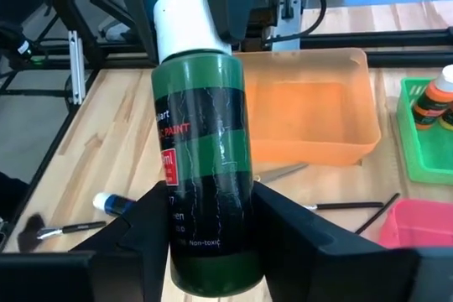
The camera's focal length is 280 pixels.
To get my fingers lined up with the orange tray located at (315, 93), which way and how far do I move sideways? Use a full sentence. Answer: The lateral offset of the orange tray located at (315, 93) from the gripper fingertips is 21.5 cm right.
Are you pointing at the white cap located at (188, 29) closely enough that the miss is under 3 cm? Answer: No
Tell me the along-axis distance from the gripper's tips to the orange tray located at (315, 93). Use a full sentence. Answer: Along the gripper's pointing direction, the orange tray located at (315, 93) lies ahead of the fingertips by 39.1 cm.
Looking at this frame, should the TCP go left to align with the green tray located at (434, 155)? Answer: No
gripper has to go left to reach the orange bottle located at (430, 96)? Answer: No
How far ahead of the fingertips is the orange bottle located at (430, 96), measured along the gripper's pointing direction? Use a full sentence. Answer: Looking down the gripper's axis, the fingertips are behind the orange bottle located at (430, 96) by 26.4 cm.
Need depth of the green tray located at (434, 155) from the camera. Use a full sentence. Answer: The camera's distance to the green tray located at (434, 155) comes out to 37.8 cm.
